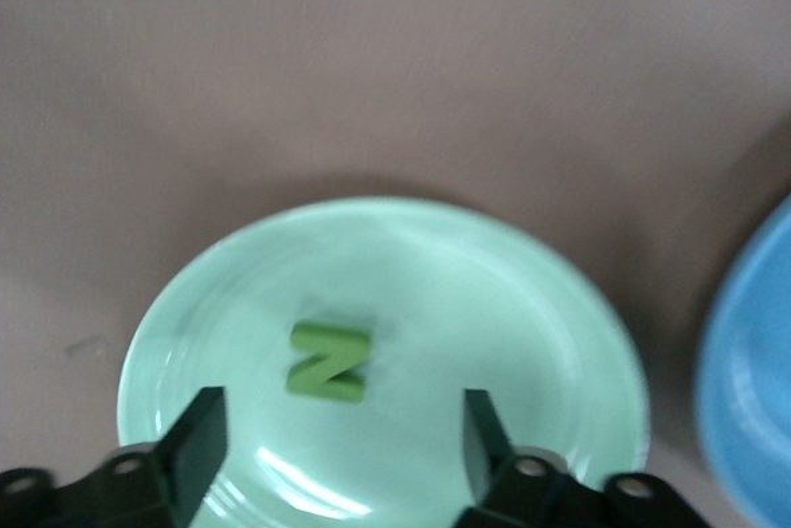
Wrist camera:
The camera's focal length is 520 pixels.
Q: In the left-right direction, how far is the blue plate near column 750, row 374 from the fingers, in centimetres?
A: 15.5 centimetres to the right or so.
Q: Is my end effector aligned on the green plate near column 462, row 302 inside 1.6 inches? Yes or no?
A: no
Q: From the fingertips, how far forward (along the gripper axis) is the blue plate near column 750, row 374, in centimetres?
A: Looks like 3.7 centimetres.
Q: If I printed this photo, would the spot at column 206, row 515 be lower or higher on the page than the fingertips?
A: The spot at column 206, row 515 is lower in the photo.
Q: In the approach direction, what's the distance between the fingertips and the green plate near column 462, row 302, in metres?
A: Looks like 0.037 metres.
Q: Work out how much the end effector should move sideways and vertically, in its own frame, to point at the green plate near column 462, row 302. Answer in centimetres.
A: Shift 4.3 centimetres to the right and 3.2 centimetres up.
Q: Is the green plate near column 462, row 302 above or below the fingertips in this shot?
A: The green plate near column 462, row 302 appears above the fingertips in the shot.
